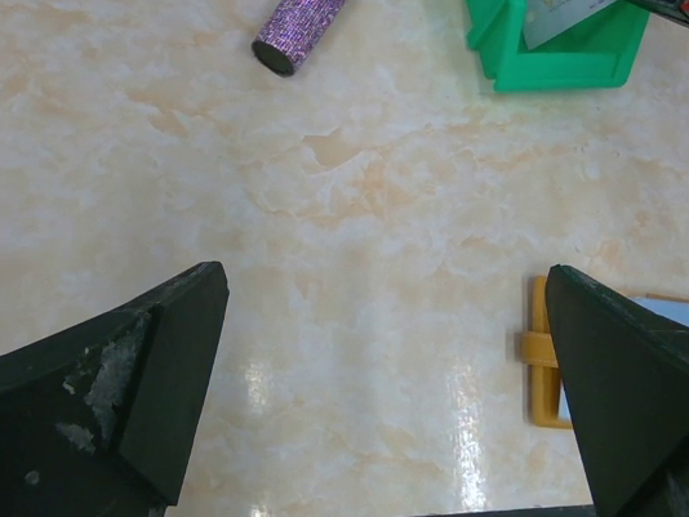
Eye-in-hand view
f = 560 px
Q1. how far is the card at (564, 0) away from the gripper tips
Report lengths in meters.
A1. 0.369

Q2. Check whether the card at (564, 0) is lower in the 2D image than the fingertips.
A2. no

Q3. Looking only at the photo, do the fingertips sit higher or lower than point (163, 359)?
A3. higher

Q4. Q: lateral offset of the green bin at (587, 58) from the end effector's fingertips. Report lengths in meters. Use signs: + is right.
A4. 0.161

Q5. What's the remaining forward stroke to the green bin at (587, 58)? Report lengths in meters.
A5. 0.290

